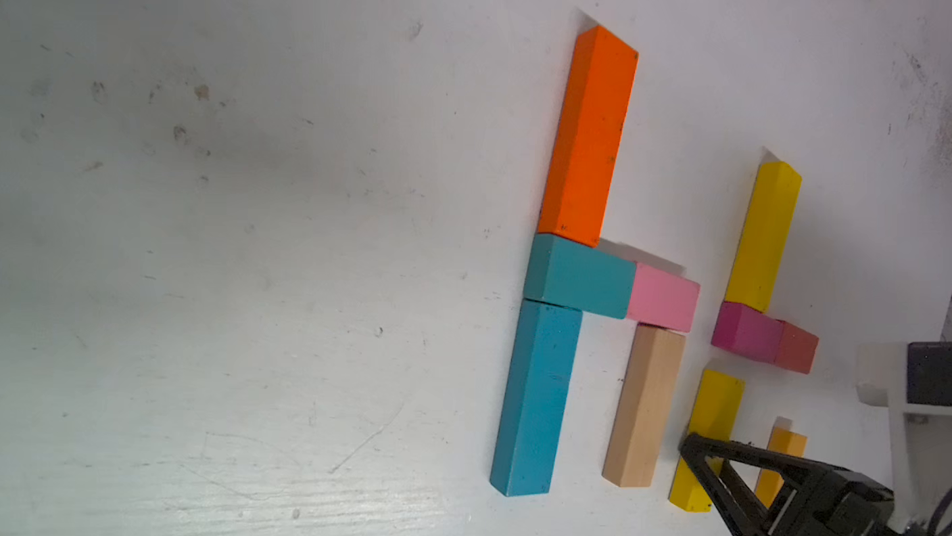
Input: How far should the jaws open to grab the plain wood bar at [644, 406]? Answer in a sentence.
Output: Side to side, the width of the plain wood bar at [644, 406] is about 0.032 metres.
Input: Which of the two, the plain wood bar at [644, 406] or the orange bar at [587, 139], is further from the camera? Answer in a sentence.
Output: Of the two, the plain wood bar at [644, 406] and the orange bar at [587, 139], the farther is the plain wood bar.
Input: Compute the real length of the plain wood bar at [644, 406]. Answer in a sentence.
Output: The estimate for the length of the plain wood bar at [644, 406] is 0.089 metres.
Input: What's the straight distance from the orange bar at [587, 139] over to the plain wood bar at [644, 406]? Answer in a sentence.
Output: The Euclidean distance from the orange bar at [587, 139] to the plain wood bar at [644, 406] measures 0.143 metres.
